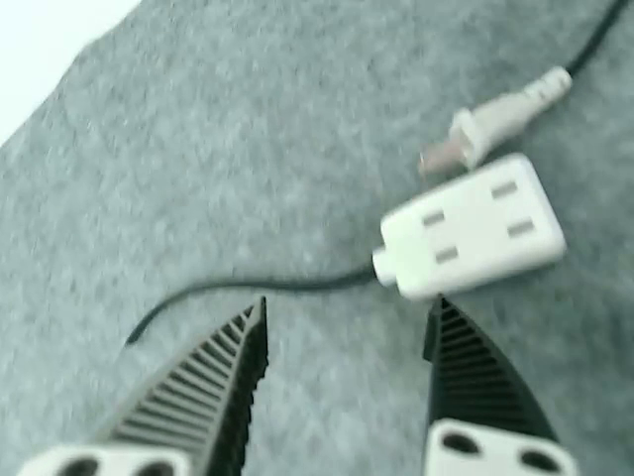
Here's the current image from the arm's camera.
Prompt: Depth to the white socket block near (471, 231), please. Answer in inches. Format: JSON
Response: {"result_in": 5.3}

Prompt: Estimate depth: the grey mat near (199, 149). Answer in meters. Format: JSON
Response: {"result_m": 0.218}

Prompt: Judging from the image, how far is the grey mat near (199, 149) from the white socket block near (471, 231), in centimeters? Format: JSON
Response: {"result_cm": 14.0}

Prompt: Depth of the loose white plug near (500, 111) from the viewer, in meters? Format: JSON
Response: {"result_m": 0.142}

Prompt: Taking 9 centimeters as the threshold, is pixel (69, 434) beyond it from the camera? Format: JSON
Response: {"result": true}

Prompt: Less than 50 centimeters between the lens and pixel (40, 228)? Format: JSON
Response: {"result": true}

